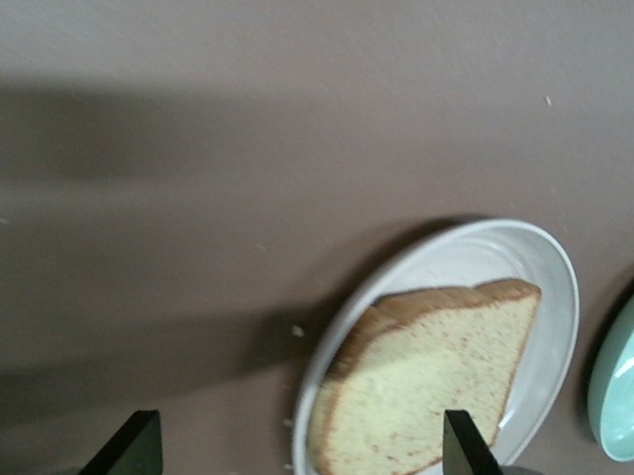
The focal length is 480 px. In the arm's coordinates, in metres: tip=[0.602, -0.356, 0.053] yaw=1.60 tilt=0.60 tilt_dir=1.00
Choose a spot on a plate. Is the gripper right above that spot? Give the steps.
Plate: at (473, 253)
Going straight down, the gripper lands at: (241, 331)
Error right in the image: about 0.132 m
Error up in the image: about 0.007 m
Image right, in the arm's axes = (cos(yaw), sin(yaw)) = (cos(1.60), sin(1.60)) = (-0.029, 1.000)
Image up, in the arm's axes = (-sin(yaw), cos(yaw)) = (-1.000, -0.029)
Move = error right * image right + error up * image up = 0.132 * (-0.029, 1.000) + 0.007 * (-1.000, -0.029) = (-0.011, 0.132) m
New position = tip + move = (0.602, -0.356) + (-0.011, 0.132) = (0.591, -0.224) m
Distance to move = sqrt((-0.011)^2 + 0.132^2) = 0.132 m
Lined up (within 0.02 m)? 0.132 >= 0.02, so no
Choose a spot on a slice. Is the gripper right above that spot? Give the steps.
Slice: at (426, 352)
Going straight down, the gripper lands at: (241, 331)
Error right in the image: about 0.085 m
Error up in the image: about -0.028 m
Image right, in the arm's axes = (cos(yaw), sin(yaw)) = (cos(1.60), sin(1.60)) = (-0.029, 1.000)
Image up, in the arm's axes = (-sin(yaw), cos(yaw)) = (-1.000, -0.029)
Move = error right * image right + error up * image up = 0.085 * (-0.029, 1.000) + (-0.028) * (-1.000, -0.029) = (0.026, 0.086) m
New position = tip + move = (0.602, -0.356) + (0.026, 0.086) = (0.628, -0.270) m
Distance to move = sqrt(0.026^2 + 0.086^2) = 0.090 m
Lined up (within 0.02 m)? 0.090 >= 0.02, so no
